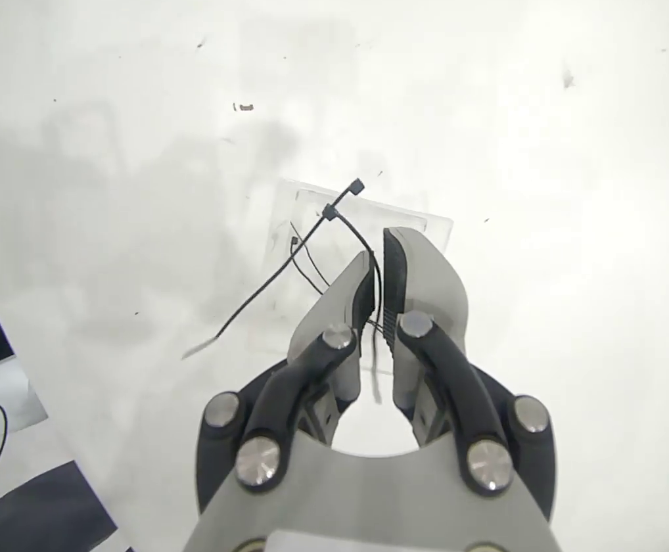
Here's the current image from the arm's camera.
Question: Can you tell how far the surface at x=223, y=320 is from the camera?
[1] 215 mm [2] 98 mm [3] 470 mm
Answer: [1]

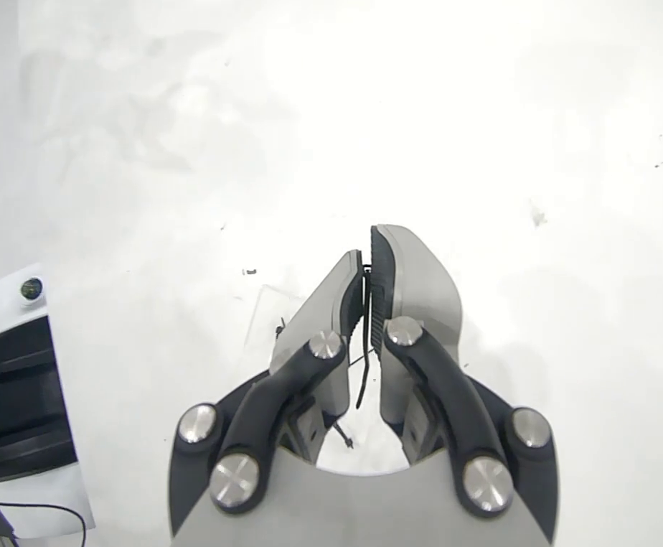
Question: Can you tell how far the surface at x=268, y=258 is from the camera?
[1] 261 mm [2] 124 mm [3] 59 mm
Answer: [1]

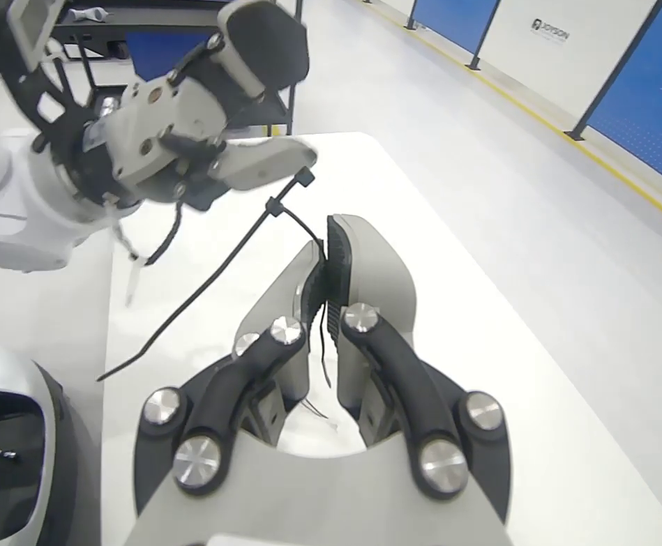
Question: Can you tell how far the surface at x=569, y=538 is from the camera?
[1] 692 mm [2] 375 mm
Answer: [2]

